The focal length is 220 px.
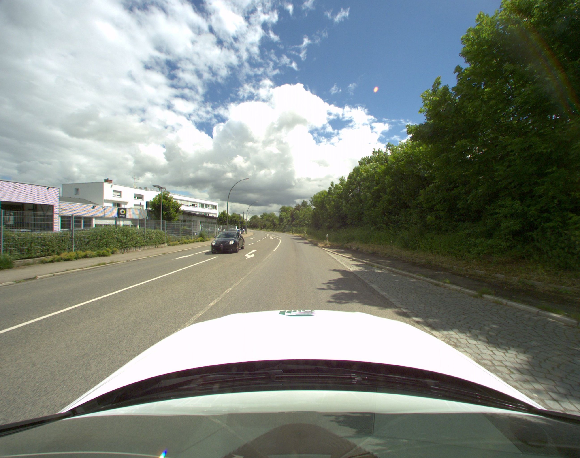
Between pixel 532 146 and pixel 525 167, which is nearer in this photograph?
pixel 532 146

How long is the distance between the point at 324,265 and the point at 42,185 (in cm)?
3660

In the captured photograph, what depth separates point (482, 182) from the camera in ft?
27.5

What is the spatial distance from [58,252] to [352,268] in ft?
42.8

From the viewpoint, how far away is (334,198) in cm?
2419

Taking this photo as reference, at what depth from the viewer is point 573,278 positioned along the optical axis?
5.36 meters

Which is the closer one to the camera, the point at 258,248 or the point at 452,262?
the point at 452,262

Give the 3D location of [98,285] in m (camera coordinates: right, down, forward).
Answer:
(-5.54, 1.62, 6.14)

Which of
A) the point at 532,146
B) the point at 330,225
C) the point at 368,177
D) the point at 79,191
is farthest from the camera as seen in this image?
the point at 79,191

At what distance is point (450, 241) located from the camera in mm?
9338

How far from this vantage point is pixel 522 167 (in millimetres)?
6019

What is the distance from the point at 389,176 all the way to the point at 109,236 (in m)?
17.3

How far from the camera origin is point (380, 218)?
15.3 meters

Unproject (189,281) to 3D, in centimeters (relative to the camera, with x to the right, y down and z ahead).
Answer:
(-310, 157, 641)

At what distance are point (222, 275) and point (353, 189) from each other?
61.4 ft

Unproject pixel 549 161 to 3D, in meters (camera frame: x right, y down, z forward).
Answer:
(6.56, -1.68, 5.57)

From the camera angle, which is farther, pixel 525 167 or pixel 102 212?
pixel 102 212

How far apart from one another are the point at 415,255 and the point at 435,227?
2.17 metres

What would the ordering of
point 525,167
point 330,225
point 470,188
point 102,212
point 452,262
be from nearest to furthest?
point 525,167
point 452,262
point 470,188
point 330,225
point 102,212

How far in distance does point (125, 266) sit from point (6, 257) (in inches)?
144

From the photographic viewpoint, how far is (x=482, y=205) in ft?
26.2

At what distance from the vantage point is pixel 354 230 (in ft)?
69.5

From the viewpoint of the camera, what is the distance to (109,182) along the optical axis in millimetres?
50672
